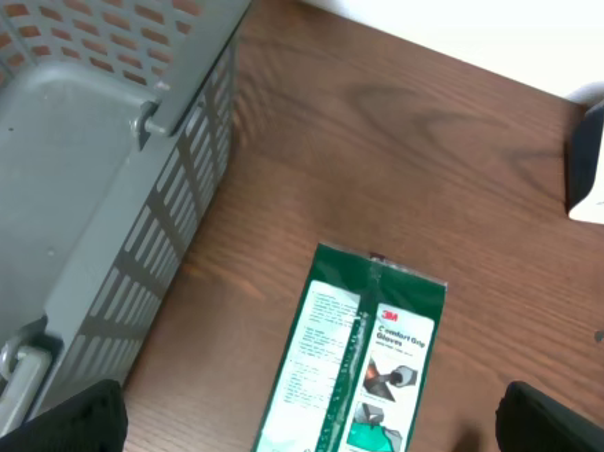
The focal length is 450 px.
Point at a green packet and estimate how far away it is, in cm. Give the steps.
Pixel: (335, 434)
Edge pixels: (280, 367), (417, 407)
Apparent span = √((417 - 280)² + (407 - 367)²) = 143 px
Physical span ≈ 13.5 cm
Distance from the camera = focal length · physical span / apparent span = 450 · 13.5 / 143 = 42.5 cm
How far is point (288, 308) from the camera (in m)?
0.44
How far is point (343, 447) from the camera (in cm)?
40.1
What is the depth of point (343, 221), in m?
0.47
